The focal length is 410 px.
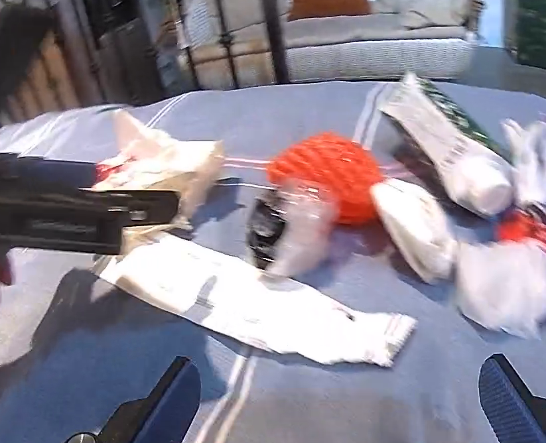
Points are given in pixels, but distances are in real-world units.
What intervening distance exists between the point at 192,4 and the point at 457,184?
165.2cm

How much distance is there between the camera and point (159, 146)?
0.320m

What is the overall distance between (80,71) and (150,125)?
0.774 meters

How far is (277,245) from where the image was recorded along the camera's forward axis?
0.233 meters

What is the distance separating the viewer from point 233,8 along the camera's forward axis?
5.422 feet

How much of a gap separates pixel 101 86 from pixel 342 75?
2.526 feet

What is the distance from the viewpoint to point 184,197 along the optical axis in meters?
0.300

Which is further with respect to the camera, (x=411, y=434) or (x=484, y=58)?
(x=484, y=58)

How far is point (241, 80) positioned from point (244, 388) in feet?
4.454

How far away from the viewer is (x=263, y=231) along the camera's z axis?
0.765 ft

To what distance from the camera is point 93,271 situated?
0.310 meters

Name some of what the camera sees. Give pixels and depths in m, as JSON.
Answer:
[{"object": "flat wrapper", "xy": [261, 309], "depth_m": 0.240}]

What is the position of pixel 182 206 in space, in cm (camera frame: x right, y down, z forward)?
(-6.8, -1.2, 30.2)

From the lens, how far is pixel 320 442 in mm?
163

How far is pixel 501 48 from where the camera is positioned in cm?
200.6

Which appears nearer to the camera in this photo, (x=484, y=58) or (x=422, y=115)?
(x=422, y=115)

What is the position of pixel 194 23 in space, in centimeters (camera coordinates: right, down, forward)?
(-35.4, -82.1, 154.9)
